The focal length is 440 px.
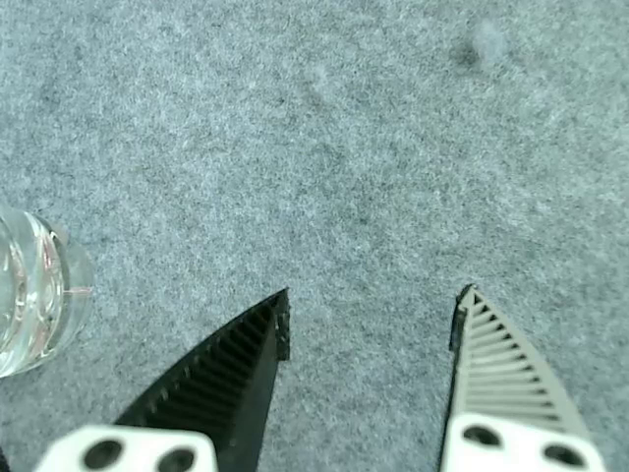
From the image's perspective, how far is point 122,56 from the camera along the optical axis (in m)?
0.201

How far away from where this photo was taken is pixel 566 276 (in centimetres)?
15.5

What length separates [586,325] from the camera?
15.2cm

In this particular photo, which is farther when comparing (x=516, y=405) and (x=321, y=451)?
(x=321, y=451)

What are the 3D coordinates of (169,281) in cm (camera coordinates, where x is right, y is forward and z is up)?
(-5.8, 17.9, -1.8)

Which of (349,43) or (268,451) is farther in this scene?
(349,43)

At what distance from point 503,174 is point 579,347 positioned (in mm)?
65

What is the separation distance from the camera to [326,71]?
0.183m

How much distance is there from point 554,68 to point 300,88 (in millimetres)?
98

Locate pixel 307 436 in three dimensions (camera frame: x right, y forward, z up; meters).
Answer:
(-0.002, 0.160, -0.072)

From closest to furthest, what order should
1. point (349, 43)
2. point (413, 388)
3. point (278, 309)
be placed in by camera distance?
1. point (278, 309)
2. point (413, 388)
3. point (349, 43)

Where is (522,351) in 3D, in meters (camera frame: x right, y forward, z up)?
(0.045, 0.096, -0.025)

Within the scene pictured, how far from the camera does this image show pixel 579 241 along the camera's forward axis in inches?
6.16

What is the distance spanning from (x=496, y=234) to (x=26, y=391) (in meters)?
0.195

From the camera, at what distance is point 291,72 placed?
18.6 centimetres

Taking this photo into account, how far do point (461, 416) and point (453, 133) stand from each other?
0.392 ft

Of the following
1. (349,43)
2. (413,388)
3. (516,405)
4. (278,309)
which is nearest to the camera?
(516,405)

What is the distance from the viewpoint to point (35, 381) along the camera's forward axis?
180mm

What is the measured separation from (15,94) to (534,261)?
0.234 meters

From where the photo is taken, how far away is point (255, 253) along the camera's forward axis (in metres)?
0.175

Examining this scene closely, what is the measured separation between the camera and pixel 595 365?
14.9 centimetres

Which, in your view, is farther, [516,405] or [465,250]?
[465,250]

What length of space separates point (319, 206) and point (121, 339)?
95mm
